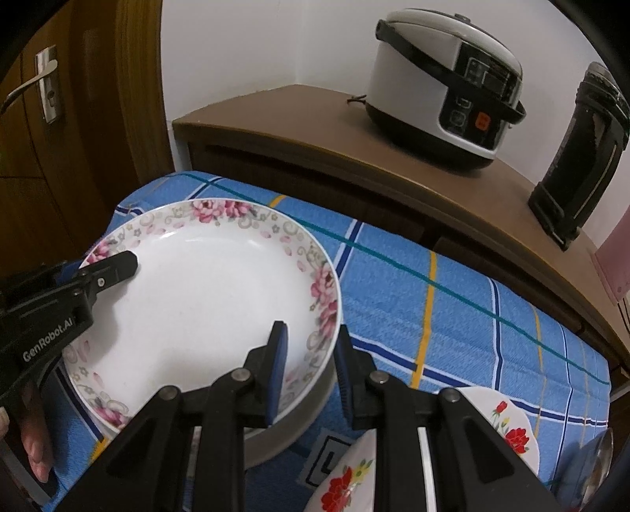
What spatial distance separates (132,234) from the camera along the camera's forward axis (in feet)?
0.482

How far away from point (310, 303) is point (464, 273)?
0.162m

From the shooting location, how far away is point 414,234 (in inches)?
9.65

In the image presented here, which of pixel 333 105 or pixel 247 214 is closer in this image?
pixel 247 214

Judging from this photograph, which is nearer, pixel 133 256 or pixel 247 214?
pixel 133 256

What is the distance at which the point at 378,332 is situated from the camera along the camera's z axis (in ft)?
0.507

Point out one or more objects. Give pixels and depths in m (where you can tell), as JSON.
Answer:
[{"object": "floral plate", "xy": [205, 299], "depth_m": 0.149}, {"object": "black thermos", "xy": [579, 158]}, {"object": "blue checked cloth", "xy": [453, 315], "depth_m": 0.169}, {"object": "white rice cooker", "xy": [445, 87], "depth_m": 0.166}, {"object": "brown wooden cabinet", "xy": [299, 130], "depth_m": 0.250}]

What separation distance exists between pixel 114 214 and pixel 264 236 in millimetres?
216

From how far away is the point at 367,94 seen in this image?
269 millimetres

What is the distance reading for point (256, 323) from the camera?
14.2cm

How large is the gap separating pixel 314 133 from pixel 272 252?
0.167 m

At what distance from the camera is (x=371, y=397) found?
0.231ft

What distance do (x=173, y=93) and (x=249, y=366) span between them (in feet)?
1.156

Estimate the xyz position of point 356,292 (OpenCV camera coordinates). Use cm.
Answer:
(3.5, 1.7, 17.3)

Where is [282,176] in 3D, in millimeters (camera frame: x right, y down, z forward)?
(-29, -107, 264)

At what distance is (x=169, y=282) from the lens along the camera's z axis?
15.1 centimetres

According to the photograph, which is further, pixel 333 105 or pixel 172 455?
pixel 333 105

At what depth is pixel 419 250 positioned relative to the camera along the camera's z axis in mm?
209
